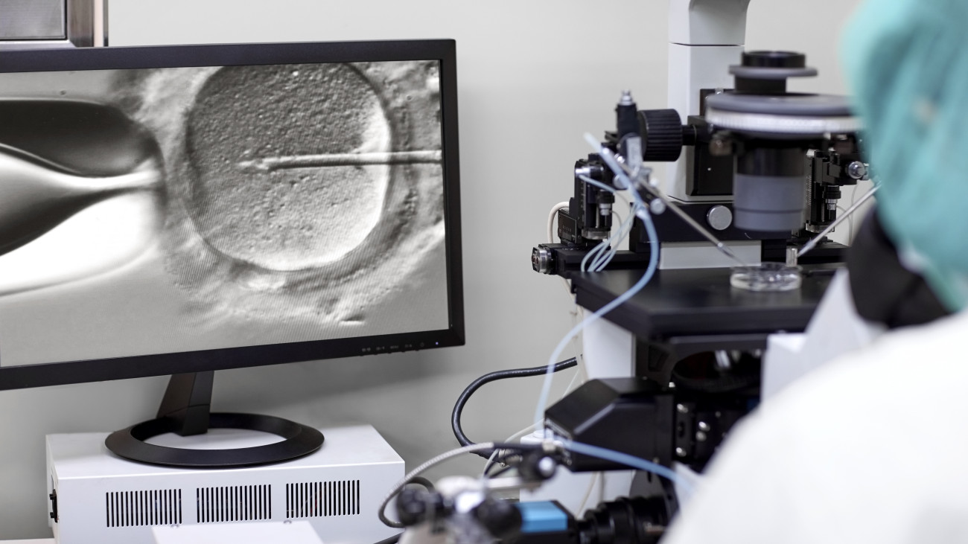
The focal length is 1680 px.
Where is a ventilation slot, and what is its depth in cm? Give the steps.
Pixel: (144, 507)
Opposite edges: (106, 509), (180, 506)
Size in the image = sqrt((180 - 106)^2 + (509 - 506)^2) = 74 px
Actual size ≈ 7.0 cm
Distance = focal length * actual size / size in the image = 1680 * 7.0 / 74 = 158.9 cm
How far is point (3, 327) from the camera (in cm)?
153.5
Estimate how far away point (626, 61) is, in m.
1.879
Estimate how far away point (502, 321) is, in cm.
189.4
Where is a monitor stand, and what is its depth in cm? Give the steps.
Pixel: (197, 421)
Opposite edges: (112, 433), (322, 438)
Size in the image = sqrt((322 - 112)^2 + (438 - 433)^2) = 210 px
Actual size ≈ 20.8 cm
Distance = focal length * actual size / size in the image = 1680 * 20.8 / 210 = 166.4 cm
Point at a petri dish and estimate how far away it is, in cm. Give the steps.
Pixel: (767, 277)
Opposite edges: (729, 279), (800, 277)
Size in the image = sqrt((800 - 729)^2 + (279 - 277)^2) = 71 px
Actual size ≈ 5.9 cm
Distance = focal length * actual size / size in the image = 1680 * 5.9 / 71 = 139.6 cm
